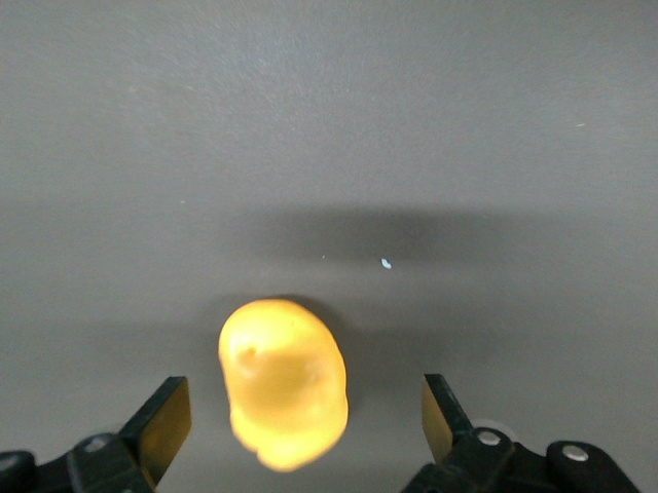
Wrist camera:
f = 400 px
If I wanted my jaws lined up with the potato, how far would I slide sideways? [cm]
Around 1.5 cm left.

What's the distance from my viewpoint to the potato? [cm]
About 20.4 cm.

